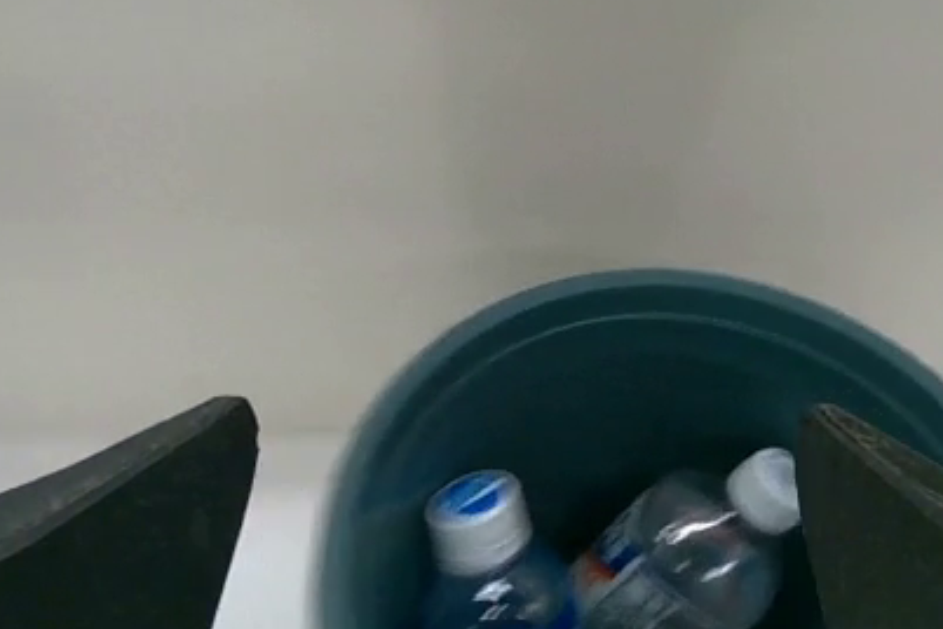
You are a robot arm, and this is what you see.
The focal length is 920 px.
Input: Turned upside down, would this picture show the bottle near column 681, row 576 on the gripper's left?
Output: Yes.
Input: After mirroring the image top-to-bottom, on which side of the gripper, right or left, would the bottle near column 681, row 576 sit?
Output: Right.
